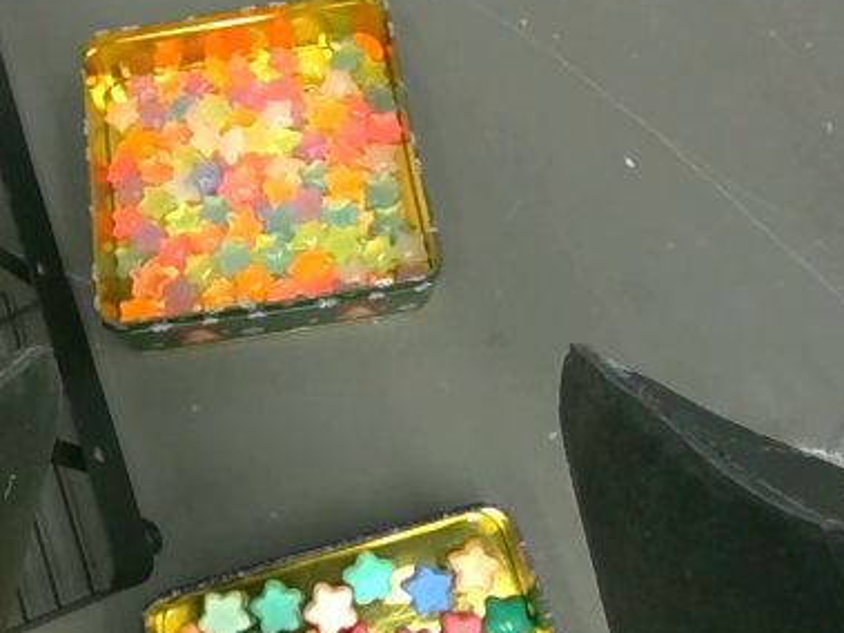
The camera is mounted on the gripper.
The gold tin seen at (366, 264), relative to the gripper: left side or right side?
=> right
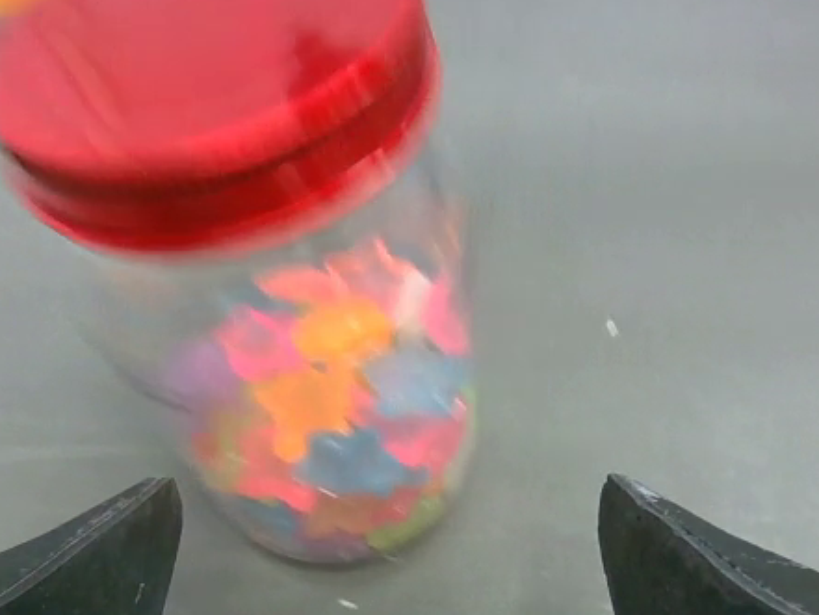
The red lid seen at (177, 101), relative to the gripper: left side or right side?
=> left
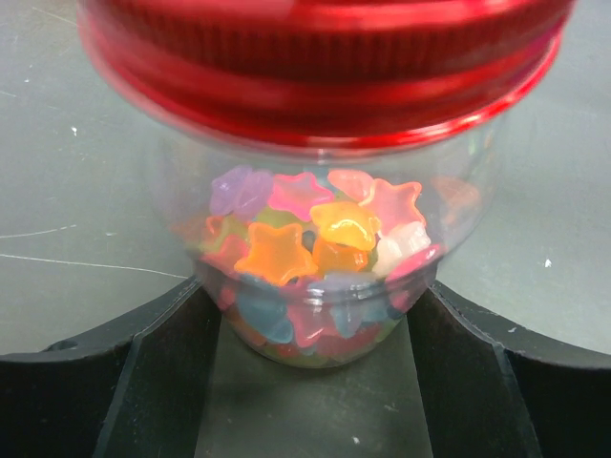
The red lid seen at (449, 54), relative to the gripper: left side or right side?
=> right
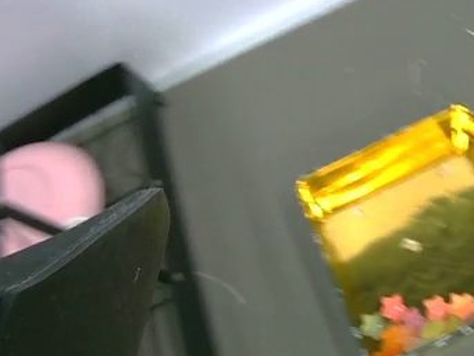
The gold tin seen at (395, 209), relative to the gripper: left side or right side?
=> right
